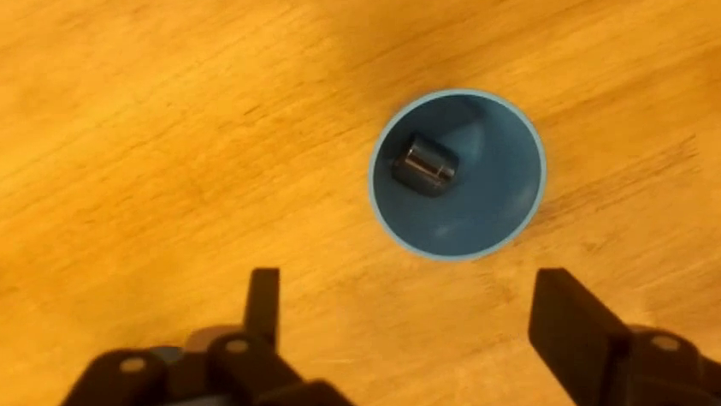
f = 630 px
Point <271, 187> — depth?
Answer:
Roughly 0.374 metres.
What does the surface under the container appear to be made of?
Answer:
Light-coloured wood
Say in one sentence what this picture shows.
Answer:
A robot gripper's dark fingers are open near a round blue container with a small, shiny dark cylinder inside it.
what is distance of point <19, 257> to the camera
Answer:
Point <19, 257> sits about 0.390 metres away.
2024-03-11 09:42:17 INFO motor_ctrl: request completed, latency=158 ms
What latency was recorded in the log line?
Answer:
The recorded latency was 158 ms.
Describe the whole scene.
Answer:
The view looks down at a wooden surface with a round blue cup-like container on it, holding a short, shiny dark cylinder. Two black gripper fingers reach in from the bottom left and bottom right. The rest of the visible surface is mostly clear.
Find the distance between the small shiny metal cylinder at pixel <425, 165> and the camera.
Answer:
0.340 metres.
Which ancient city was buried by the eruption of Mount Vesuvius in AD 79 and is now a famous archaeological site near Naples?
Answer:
The city was Pompeii.
